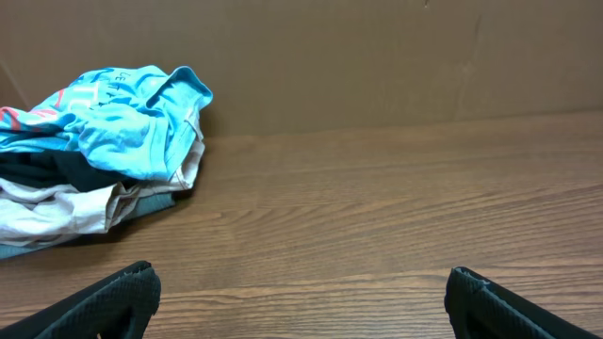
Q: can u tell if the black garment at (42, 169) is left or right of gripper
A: Left
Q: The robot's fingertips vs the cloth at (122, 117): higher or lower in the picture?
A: Lower
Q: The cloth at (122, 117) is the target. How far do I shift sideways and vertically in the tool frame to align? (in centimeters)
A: Left: 21.6 cm, then down: 3.1 cm
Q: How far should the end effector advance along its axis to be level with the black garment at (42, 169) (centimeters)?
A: 23.5 cm
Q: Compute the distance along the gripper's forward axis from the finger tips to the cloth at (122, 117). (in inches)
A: 11.2 in
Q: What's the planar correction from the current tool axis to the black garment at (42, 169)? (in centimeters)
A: Left: 29.3 cm, then down: 7.8 cm
